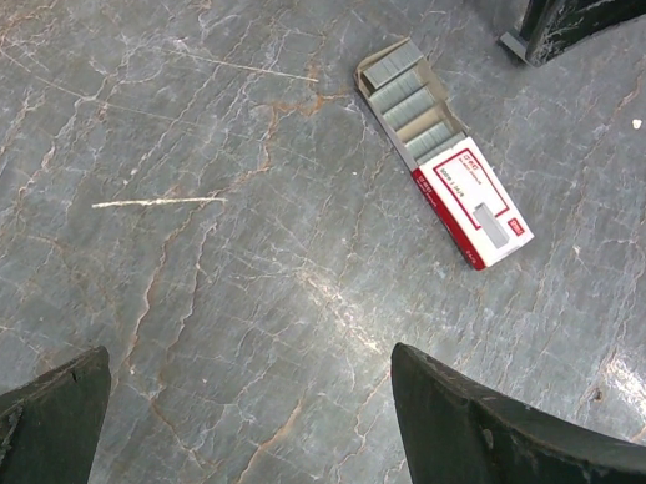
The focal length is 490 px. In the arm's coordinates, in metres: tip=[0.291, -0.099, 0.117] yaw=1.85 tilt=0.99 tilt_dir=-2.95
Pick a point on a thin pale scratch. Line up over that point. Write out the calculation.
Thin pale scratch: pixel (246, 67)
Going straight down, the gripper lands at: (222, 357)
Offset right in the image: about 0.012 m
Offset up in the image: about 0.162 m
Image right, in the arm's axes = (cos(yaw), sin(yaw)) = (cos(1.85), sin(1.85)) = (-0.276, 0.961)
Image up, in the arm's axes = (-sin(yaw), cos(yaw)) = (-0.961, -0.276)
Move = offset right * image right + offset up * image up = 0.012 * (-0.276, 0.961) + 0.162 * (-0.961, -0.276) = (-0.159, -0.033) m
Goal = tip + move = (0.291, -0.099) + (-0.159, -0.033) = (0.132, -0.132) m
Length of the move = sqrt((-0.159)^2 + (-0.033)^2) = 0.162 m
Already lined up (within 0.02 m)? 0.162 >= 0.02, so no
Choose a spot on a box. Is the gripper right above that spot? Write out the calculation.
Box: pixel (399, 84)
Going straight down, the gripper lands at: (222, 357)
Offset right in the image: about 0.103 m
Offset up in the image: about 0.159 m
Image right, in the arm's axes = (cos(yaw), sin(yaw)) = (cos(1.85), sin(1.85)) = (-0.276, 0.961)
Image up, in the arm's axes = (-sin(yaw), cos(yaw)) = (-0.961, -0.276)
Move = offset right * image right + offset up * image up = 0.103 * (-0.276, 0.961) + 0.159 * (-0.961, -0.276) = (-0.181, 0.055) m
Goal = tip + move = (0.291, -0.099) + (-0.181, 0.055) = (0.110, -0.044) m
Length of the move = sqrt((-0.181)^2 + 0.055^2) = 0.189 m
Lined up (within 0.02 m)? 0.189 >= 0.02, so no
